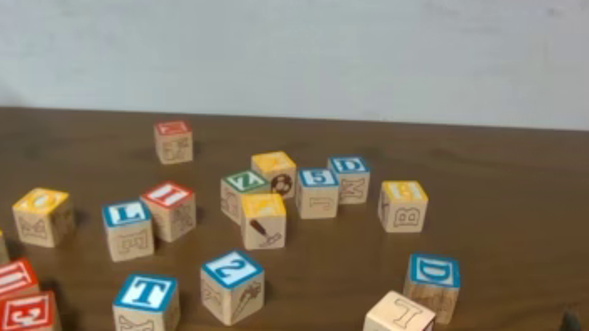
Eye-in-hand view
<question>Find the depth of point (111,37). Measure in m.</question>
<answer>I'd say 0.582 m.</answer>
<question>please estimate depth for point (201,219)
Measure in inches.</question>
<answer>17.0 in from the camera.</answer>
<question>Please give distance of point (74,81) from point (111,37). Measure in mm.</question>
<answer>Straight line: 68 mm.</answer>
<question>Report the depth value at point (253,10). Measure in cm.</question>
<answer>The camera is 57.6 cm from point (253,10).</answer>
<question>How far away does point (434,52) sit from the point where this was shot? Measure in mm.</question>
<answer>603 mm or so.</answer>
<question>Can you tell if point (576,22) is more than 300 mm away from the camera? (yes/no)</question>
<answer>Yes</answer>
